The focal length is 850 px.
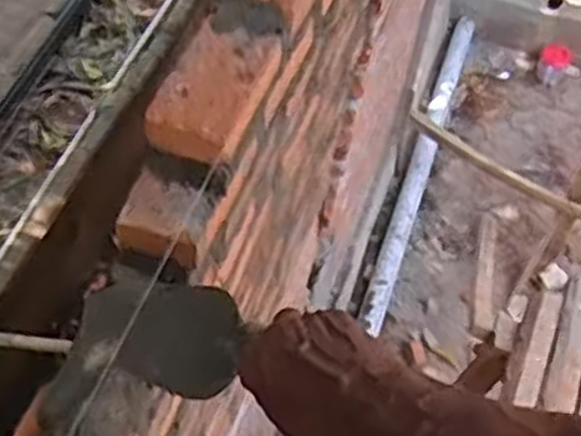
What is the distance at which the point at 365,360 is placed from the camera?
50.9cm

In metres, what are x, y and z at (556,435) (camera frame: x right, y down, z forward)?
(0.132, 0.108, 0.426)

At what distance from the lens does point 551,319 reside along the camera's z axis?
1534mm

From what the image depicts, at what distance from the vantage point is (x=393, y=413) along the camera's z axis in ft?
1.56

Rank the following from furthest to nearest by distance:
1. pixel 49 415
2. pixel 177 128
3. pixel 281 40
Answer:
pixel 281 40 > pixel 177 128 > pixel 49 415

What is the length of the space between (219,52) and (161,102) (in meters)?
0.08

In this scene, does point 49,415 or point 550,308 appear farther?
point 550,308

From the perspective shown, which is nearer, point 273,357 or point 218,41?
point 273,357

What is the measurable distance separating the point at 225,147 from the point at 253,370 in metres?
0.27

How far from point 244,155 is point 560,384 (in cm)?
93.8

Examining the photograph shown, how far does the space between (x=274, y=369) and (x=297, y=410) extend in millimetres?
30

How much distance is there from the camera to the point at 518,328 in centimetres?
155.7

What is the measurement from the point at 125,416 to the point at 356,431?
0.901ft

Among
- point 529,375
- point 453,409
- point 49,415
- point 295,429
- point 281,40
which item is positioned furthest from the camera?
point 529,375

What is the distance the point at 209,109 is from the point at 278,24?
0.14 m

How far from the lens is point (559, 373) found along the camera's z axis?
1.50m

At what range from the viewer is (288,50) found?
857 millimetres

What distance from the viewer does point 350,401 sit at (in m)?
0.49

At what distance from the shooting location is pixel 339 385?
495 mm

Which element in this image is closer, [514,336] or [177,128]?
[177,128]

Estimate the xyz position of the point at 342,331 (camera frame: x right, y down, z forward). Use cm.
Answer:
(3.2, 7.0, 53.1)

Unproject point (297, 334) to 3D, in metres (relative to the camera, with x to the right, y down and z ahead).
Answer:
(0.005, 0.072, 0.528)

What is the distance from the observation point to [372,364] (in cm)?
50.5
